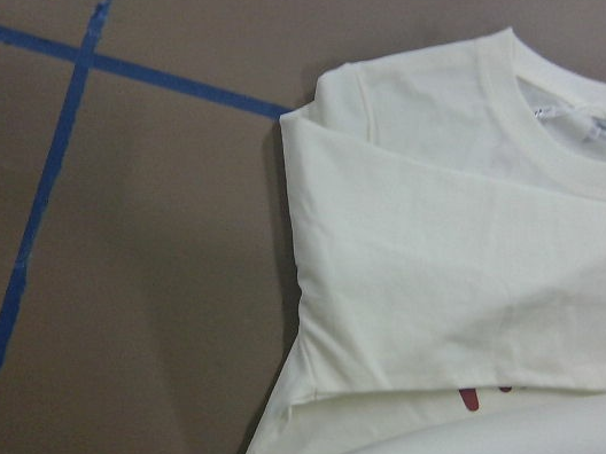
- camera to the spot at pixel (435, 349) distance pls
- About 35.0cm
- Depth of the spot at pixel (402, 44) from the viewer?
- About 38.7cm
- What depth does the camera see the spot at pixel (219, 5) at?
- About 36.5cm
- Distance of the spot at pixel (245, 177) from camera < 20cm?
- No
